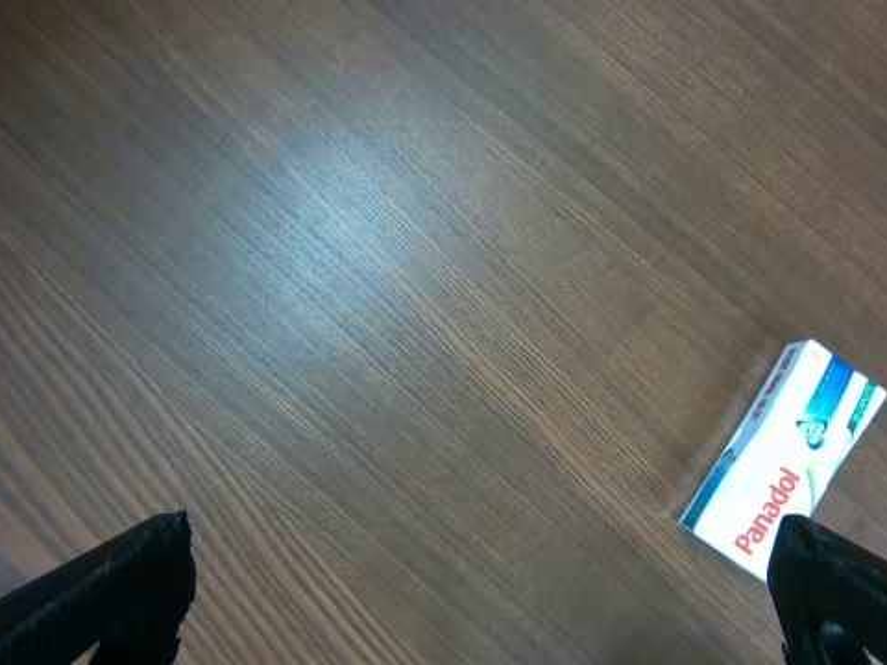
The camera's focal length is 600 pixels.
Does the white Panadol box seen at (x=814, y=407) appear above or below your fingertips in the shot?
Above.
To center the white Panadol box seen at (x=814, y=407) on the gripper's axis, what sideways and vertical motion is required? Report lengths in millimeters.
171 mm to the right, 98 mm down.
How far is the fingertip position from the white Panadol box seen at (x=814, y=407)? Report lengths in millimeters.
274 mm.
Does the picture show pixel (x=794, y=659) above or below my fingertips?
Below.
